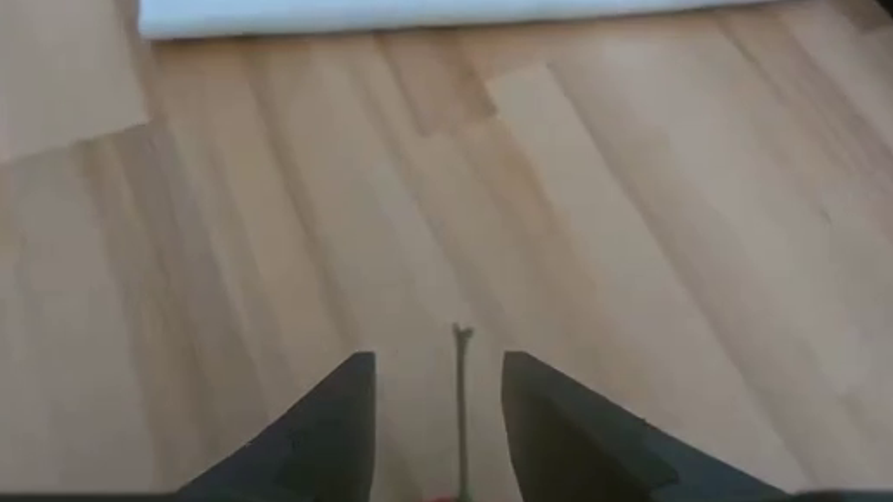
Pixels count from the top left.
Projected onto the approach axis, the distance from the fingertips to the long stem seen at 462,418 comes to 0.7 in.
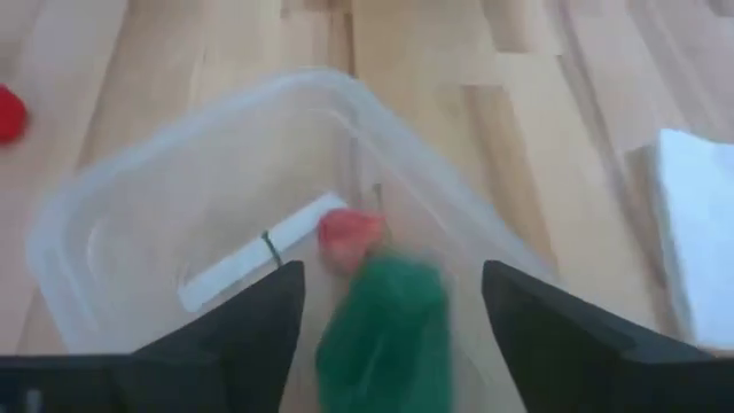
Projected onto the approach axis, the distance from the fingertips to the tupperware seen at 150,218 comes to 2.4 in.
